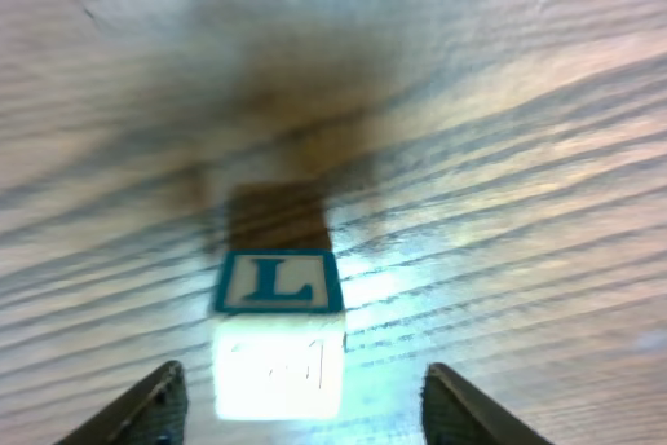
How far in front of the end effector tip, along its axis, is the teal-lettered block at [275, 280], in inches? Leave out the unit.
0.6

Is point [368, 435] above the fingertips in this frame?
no

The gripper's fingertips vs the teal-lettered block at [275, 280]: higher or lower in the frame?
lower

